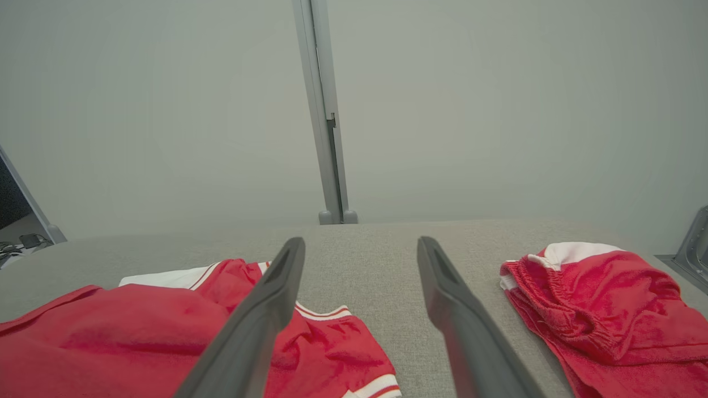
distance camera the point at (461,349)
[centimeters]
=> I'd estimate 6.4 cm.
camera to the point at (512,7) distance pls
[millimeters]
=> Its depth is about 572 mm.
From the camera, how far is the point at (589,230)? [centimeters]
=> It's roughly 41.0 cm from the lens.
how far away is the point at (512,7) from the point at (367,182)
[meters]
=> I get 0.483 m.
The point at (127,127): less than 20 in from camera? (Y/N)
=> N.
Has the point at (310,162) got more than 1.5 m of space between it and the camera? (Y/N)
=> N.
